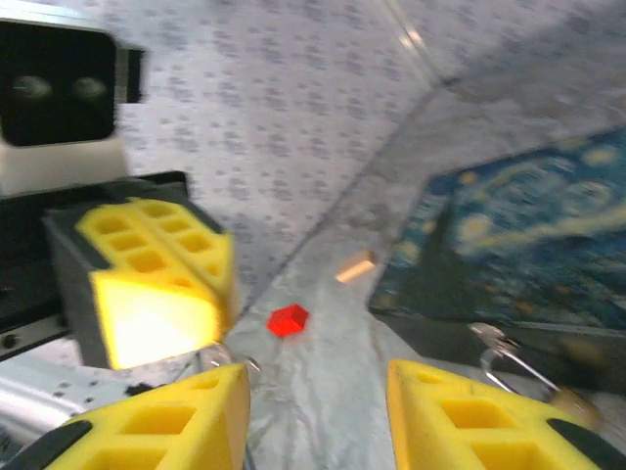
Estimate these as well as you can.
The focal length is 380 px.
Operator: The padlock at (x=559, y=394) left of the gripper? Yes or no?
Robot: No
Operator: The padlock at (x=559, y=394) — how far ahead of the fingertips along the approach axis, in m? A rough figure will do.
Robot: 0.12 m
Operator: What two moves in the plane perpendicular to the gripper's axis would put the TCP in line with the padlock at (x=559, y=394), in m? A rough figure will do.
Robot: Right by 0.17 m / down by 0.14 m
